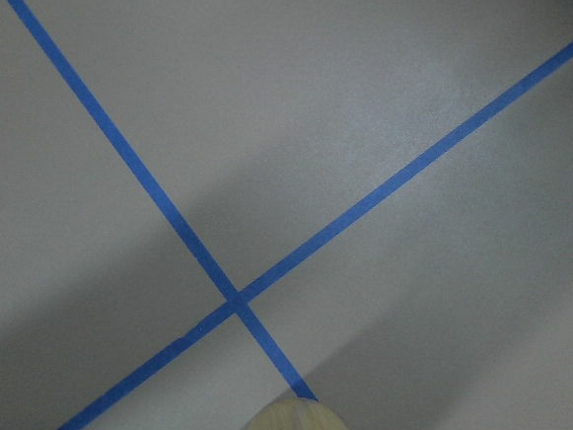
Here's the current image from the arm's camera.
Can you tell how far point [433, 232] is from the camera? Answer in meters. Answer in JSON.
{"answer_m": 0.343}
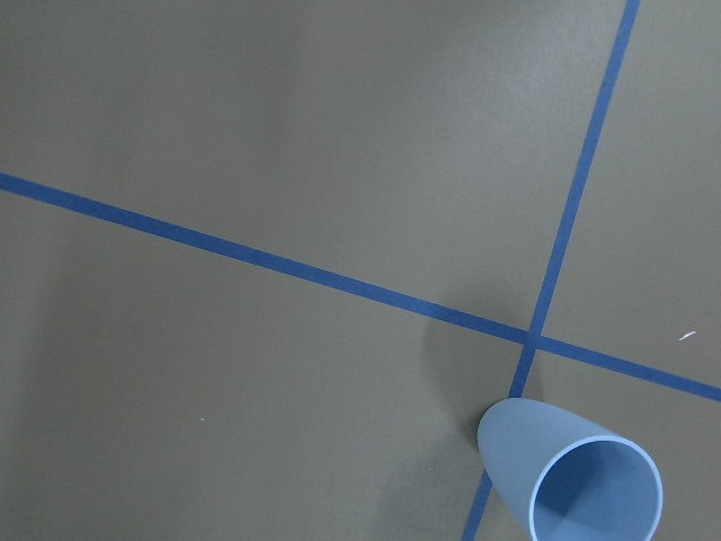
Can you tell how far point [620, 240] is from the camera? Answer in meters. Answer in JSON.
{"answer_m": 0.385}
